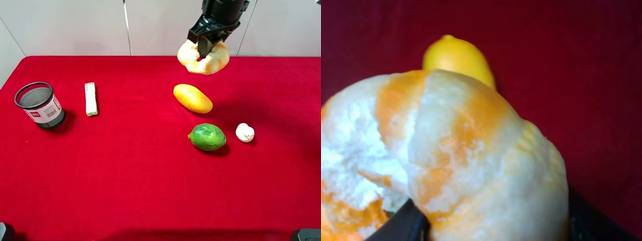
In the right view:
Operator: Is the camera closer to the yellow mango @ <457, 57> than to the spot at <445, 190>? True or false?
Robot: False
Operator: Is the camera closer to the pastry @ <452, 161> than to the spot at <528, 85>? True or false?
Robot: True
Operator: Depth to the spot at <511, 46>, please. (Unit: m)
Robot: 0.277
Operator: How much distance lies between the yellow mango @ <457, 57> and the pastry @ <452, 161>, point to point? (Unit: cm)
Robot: 16.5
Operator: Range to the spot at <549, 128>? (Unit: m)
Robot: 0.295
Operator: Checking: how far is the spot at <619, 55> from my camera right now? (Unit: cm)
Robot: 28.3
